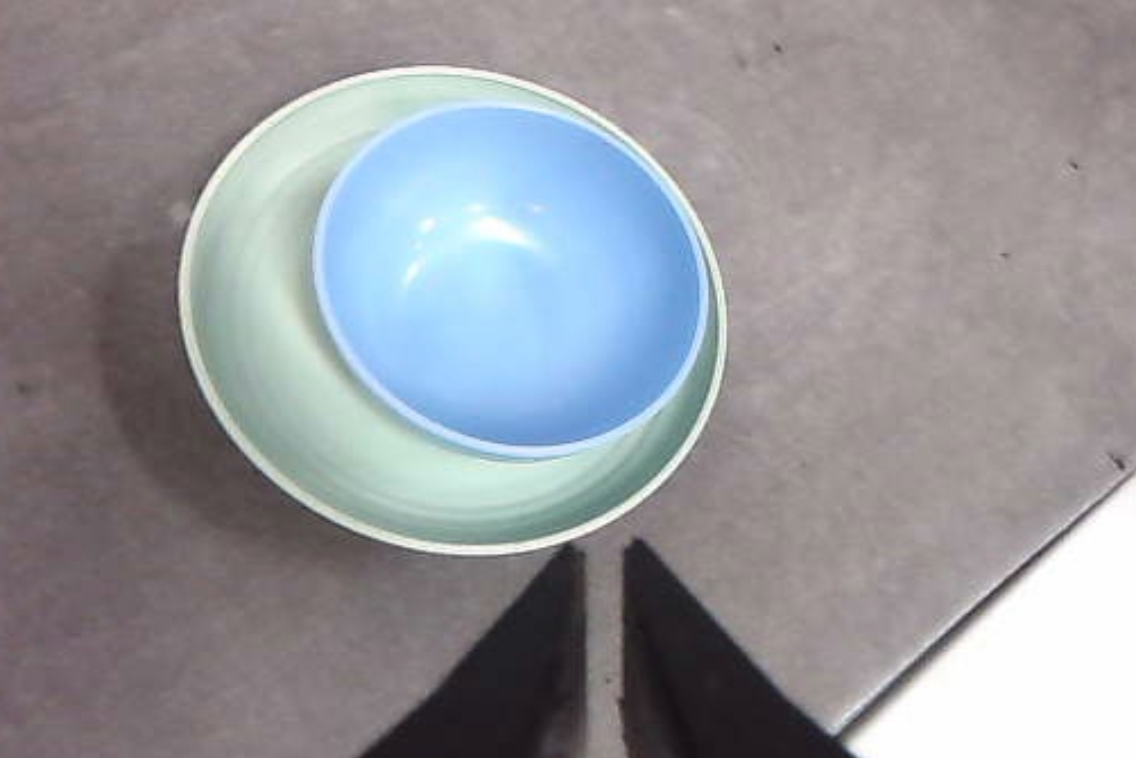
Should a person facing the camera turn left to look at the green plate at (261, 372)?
no

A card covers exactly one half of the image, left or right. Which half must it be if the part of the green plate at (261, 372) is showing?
right

